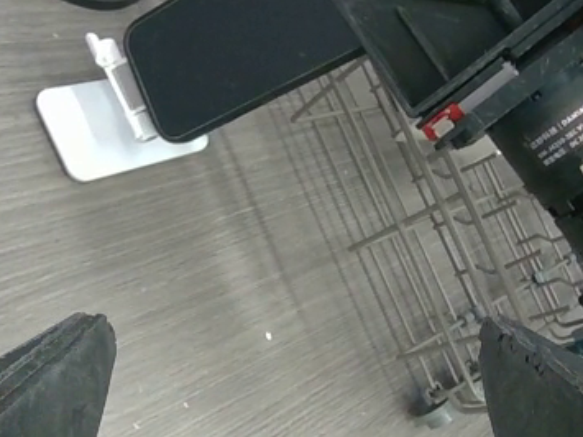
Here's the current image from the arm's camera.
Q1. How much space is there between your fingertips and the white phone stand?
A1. 12.8 inches

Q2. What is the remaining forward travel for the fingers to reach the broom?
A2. I can't answer that: there isn't a broom in the photo.

